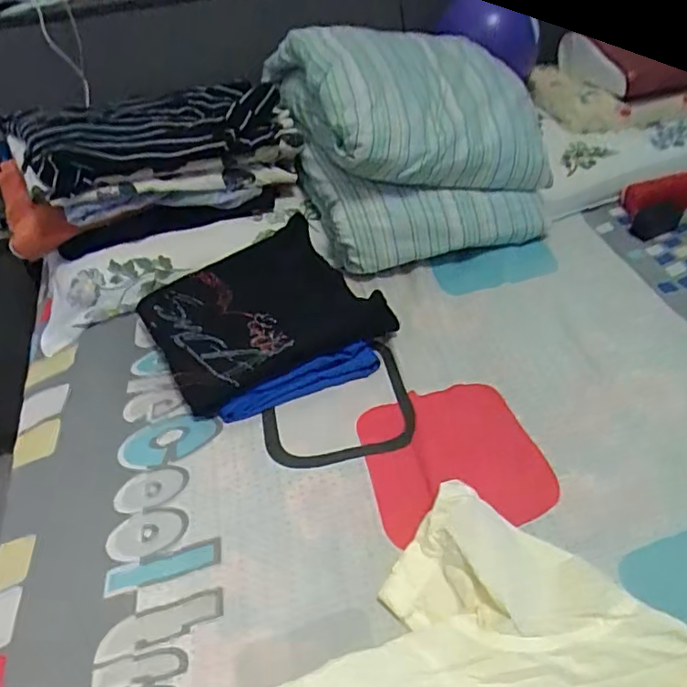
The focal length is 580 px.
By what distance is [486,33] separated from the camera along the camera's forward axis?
1.129 m

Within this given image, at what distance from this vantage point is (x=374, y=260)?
870 millimetres

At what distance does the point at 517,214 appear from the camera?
91.5 centimetres

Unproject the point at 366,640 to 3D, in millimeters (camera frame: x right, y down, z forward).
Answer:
(19, 249, 482)

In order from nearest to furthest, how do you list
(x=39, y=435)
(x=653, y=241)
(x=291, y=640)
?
1. (x=291, y=640)
2. (x=39, y=435)
3. (x=653, y=241)

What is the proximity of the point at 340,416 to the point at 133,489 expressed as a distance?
241 millimetres

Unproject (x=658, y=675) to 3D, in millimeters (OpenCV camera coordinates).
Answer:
(240, 253, 439)

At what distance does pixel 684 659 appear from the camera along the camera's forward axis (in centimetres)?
43.9

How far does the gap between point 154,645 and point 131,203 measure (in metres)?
0.613

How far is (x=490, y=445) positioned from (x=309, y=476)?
20.5 centimetres

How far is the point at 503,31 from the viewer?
119.5 centimetres

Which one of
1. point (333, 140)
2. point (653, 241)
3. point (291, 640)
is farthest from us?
point (653, 241)

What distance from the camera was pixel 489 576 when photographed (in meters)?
0.491

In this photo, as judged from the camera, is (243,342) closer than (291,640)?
No

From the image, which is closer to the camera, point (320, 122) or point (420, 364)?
point (420, 364)

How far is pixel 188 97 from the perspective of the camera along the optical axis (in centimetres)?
96.1

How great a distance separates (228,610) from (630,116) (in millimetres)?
1079

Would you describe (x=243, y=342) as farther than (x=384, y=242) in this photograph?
No

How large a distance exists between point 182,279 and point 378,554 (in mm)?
497

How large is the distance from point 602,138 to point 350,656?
99.3 cm

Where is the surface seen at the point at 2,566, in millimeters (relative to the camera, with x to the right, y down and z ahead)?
(-347, 226, 585)

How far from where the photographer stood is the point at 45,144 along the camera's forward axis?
77.8 cm

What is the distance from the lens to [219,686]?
0.467 metres
